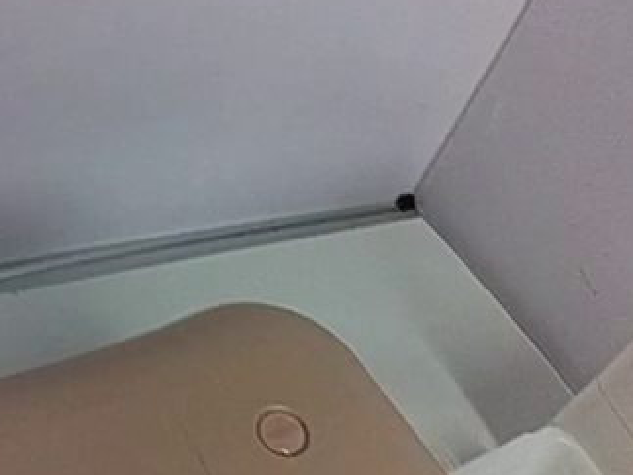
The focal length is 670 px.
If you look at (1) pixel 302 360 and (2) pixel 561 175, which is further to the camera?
(2) pixel 561 175

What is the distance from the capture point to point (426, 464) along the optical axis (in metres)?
0.346

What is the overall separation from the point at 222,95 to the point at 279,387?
16.11 inches

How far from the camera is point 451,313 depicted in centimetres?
87.2

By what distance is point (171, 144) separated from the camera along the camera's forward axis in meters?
0.680

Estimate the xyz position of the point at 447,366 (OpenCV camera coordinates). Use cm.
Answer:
(16.0, 15.2, 78.9)

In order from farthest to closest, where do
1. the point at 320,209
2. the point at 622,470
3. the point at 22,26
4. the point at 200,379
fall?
the point at 320,209
the point at 622,470
the point at 22,26
the point at 200,379

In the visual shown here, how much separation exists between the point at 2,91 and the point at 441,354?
1.869 feet

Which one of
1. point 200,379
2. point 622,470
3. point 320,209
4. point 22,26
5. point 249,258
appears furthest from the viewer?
point 320,209

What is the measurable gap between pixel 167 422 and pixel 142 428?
0.013 meters

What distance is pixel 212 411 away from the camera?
1.038 feet

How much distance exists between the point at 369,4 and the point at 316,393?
19.64 inches

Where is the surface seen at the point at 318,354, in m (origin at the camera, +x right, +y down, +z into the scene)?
(0.001, 0.066, 0.375)

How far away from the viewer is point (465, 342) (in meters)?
0.841

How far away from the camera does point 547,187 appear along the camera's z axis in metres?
0.914

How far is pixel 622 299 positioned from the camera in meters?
0.845

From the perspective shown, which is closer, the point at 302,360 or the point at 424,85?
the point at 302,360

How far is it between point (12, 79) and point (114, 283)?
24.6 centimetres

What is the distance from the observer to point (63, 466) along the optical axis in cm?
26.1

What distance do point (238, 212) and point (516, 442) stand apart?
44.3 centimetres

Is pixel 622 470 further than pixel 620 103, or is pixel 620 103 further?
pixel 620 103

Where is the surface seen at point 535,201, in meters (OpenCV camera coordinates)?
(0.314, -0.056, 0.929)

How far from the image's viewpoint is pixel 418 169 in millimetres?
1046
